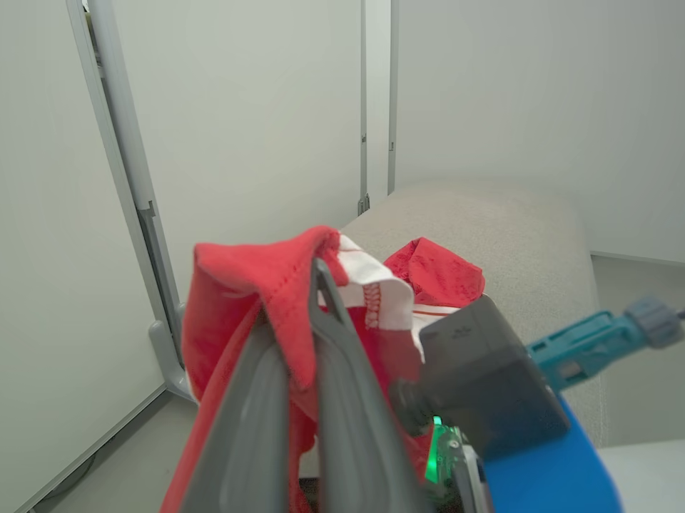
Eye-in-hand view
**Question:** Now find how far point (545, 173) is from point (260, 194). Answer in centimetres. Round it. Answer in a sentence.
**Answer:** The actual distance between point (260, 194) and point (545, 173) is close to 98 cm.

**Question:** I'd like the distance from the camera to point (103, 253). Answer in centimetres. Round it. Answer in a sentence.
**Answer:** From the viewpoint of this photo, point (103, 253) is 61 cm away.

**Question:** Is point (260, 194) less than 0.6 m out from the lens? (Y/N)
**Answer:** N

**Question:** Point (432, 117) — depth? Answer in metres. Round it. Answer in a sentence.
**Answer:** From where the picture was taken, point (432, 117) is about 1.35 m away.

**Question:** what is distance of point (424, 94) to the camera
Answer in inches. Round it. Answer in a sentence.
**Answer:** From the viewpoint of this photo, point (424, 94) is 52 in away.

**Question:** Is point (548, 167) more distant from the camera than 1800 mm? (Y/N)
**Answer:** N

